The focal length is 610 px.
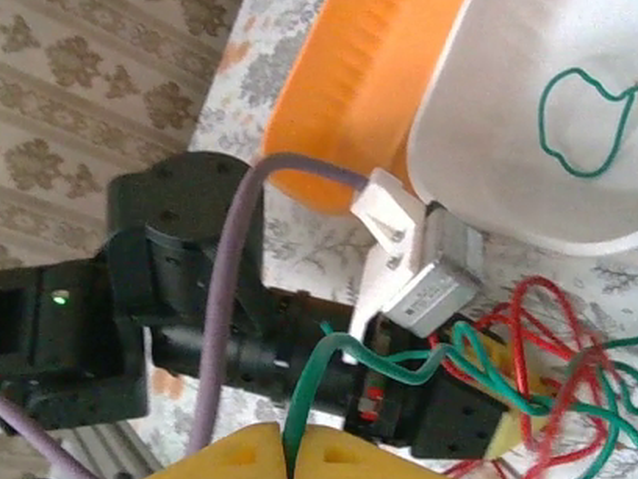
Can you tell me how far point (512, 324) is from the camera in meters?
0.327

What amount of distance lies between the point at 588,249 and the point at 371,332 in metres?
0.098

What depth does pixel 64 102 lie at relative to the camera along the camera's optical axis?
75.3 cm

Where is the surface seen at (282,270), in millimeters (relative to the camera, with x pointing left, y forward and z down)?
(33, 535, 26)

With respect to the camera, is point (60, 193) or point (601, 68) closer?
point (601, 68)

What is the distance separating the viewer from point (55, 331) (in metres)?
0.269

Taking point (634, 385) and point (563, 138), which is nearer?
point (634, 385)

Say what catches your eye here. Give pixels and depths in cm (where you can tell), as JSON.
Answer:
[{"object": "ridged orange tray", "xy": [402, 21], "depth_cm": 50.3}, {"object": "red cables", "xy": [527, 302]}, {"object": "green cable", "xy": [308, 381]}]

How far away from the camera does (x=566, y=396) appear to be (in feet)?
0.918

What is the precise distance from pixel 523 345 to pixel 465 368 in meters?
0.069

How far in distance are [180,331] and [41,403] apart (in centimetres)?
7.0

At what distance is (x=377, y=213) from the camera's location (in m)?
0.282

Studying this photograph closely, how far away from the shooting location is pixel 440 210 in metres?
0.265

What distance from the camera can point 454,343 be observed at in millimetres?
297

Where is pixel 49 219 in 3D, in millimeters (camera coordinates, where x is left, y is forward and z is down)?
(348, 765, -25)

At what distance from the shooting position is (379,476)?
7.4 centimetres

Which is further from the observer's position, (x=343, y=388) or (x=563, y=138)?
(x=563, y=138)

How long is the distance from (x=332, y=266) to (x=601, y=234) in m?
0.212
